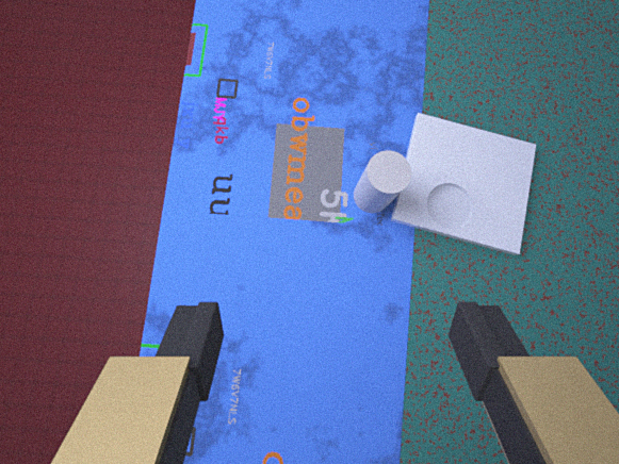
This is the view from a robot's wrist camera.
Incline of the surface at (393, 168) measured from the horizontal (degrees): 0 deg
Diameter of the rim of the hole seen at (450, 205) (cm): 4 cm
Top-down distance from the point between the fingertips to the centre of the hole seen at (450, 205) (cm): 14 cm
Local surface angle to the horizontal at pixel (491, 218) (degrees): 0 deg
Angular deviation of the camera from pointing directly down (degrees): 9 deg
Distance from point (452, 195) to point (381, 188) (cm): 10 cm
